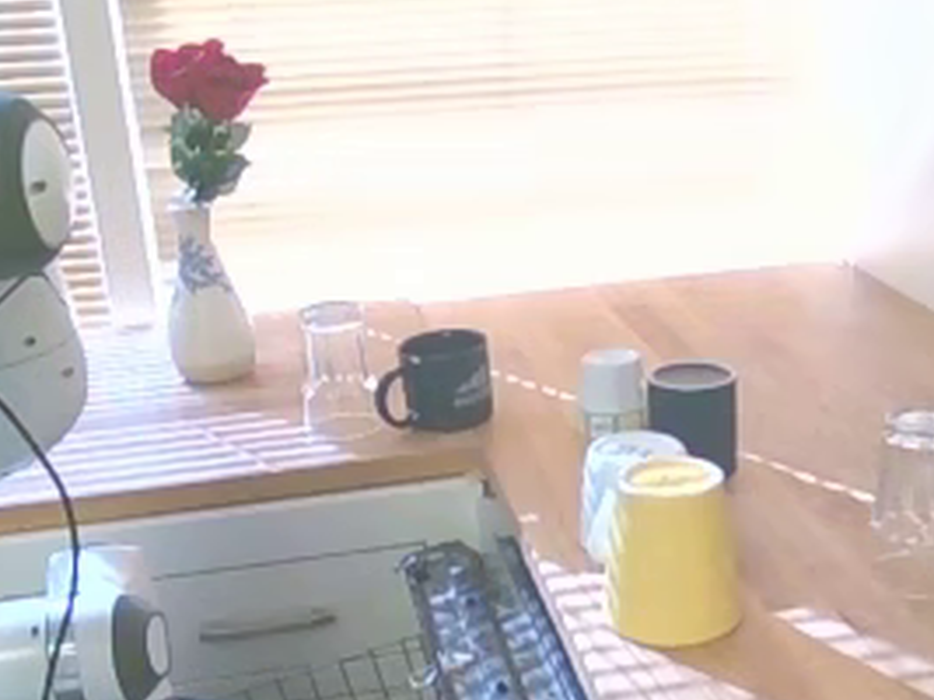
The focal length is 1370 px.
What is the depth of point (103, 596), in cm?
101.5
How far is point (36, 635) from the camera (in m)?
0.988
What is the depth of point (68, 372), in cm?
87.7
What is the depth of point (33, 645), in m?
0.985
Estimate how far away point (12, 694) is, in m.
0.981
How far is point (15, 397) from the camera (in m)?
0.870
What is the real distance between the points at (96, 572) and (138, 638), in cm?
8.5
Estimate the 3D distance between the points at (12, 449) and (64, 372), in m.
0.065
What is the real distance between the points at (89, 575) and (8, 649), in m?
0.092
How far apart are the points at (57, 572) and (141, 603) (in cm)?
10.6
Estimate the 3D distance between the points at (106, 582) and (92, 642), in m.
0.062
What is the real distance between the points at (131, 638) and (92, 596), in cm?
4.7
